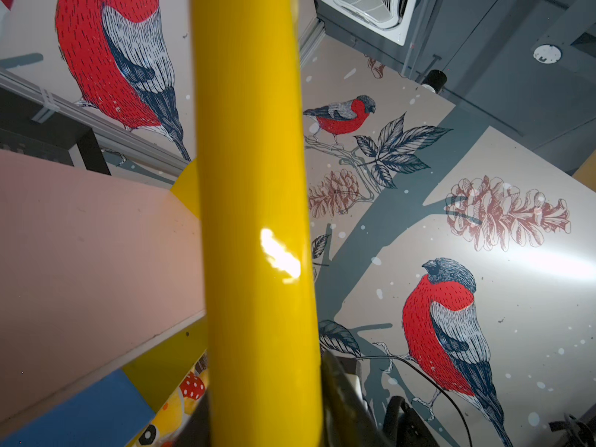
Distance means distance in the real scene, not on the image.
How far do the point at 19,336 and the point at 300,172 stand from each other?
0.15m

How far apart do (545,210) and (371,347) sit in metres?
0.48

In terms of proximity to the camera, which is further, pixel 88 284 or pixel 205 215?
pixel 88 284

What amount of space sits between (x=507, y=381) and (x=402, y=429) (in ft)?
1.73

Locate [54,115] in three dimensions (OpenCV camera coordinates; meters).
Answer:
(-0.331, -0.137, 0.311)

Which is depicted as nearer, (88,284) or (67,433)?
(88,284)

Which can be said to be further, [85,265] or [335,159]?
[335,159]

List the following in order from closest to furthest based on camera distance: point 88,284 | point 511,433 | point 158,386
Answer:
point 88,284 → point 158,386 → point 511,433

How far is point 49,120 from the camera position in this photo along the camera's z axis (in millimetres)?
310

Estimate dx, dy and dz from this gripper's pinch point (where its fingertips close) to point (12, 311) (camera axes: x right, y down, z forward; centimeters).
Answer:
(-12.9, -0.9, 1.6)

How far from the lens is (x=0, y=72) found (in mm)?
263

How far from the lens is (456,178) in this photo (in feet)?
2.07

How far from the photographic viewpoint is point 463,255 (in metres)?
0.62

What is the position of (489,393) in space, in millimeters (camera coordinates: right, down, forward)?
(427, 358, 613)

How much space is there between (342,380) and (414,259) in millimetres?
627

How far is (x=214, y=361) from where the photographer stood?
0.206 ft

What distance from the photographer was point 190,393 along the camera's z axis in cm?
55.1

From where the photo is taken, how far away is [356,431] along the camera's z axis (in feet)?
0.20

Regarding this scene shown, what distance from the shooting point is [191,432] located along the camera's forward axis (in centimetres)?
6.0

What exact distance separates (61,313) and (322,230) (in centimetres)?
59.5

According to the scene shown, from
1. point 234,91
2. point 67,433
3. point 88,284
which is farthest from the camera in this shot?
point 67,433

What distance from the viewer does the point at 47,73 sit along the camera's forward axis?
1.064 ft

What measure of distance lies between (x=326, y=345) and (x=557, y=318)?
504mm

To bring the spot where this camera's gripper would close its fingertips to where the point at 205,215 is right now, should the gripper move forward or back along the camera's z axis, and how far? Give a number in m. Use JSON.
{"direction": "back", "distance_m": 0.034}

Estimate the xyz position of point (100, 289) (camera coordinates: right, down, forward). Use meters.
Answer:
(-0.131, 0.041, 0.157)

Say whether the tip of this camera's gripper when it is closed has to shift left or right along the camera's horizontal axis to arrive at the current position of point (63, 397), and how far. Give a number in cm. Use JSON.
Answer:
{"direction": "left", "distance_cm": 9.4}

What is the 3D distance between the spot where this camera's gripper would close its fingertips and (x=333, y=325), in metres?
0.62
